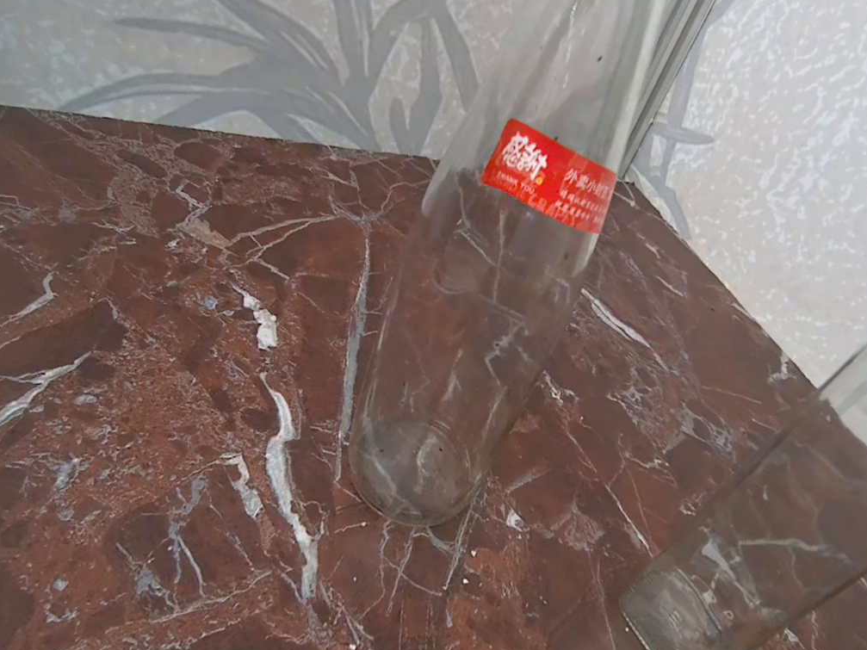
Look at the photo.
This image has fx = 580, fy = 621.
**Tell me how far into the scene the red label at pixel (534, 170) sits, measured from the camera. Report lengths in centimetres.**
Around 17.5cm

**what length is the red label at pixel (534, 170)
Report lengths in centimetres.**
Around 3.9cm

